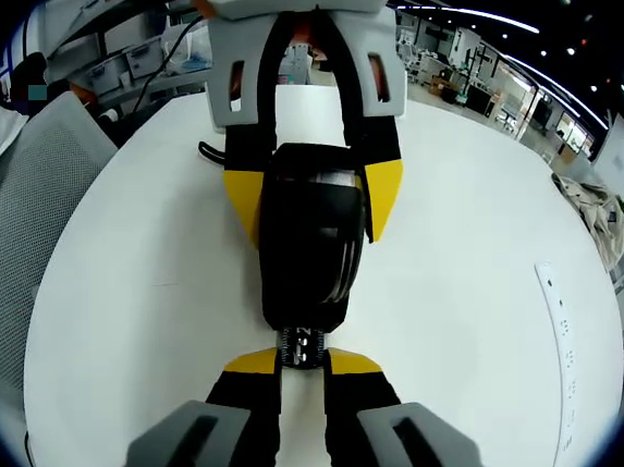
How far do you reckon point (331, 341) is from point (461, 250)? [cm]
14.6cm.
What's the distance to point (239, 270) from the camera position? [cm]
15.5cm.
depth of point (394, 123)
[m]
0.101m.
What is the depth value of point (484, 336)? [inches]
5.2in.
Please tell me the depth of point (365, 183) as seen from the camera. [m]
0.113m.
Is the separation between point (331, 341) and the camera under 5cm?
No.
